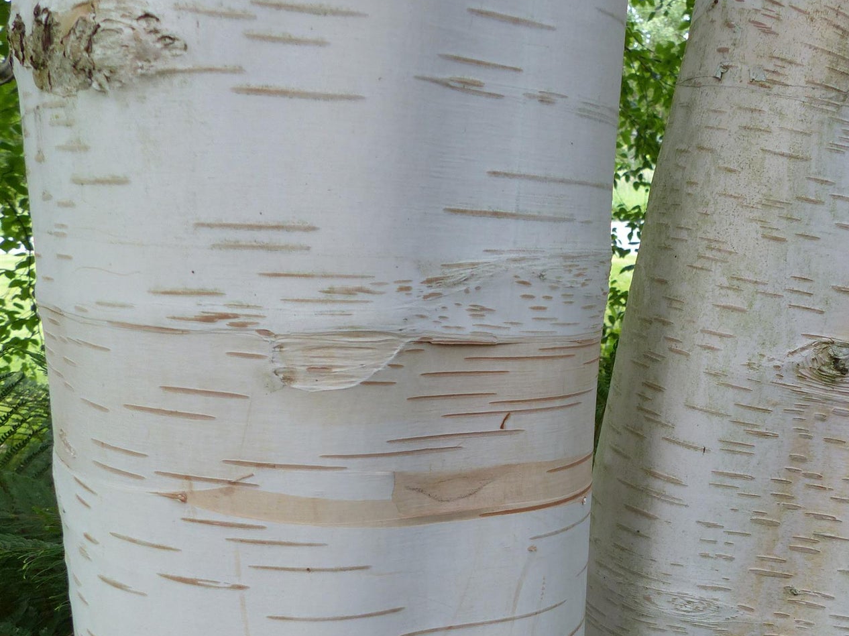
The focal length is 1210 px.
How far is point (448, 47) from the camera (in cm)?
54.6
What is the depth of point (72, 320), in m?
0.59
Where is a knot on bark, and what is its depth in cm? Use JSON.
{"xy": [90, 44], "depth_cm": 53.3}
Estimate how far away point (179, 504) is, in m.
0.57
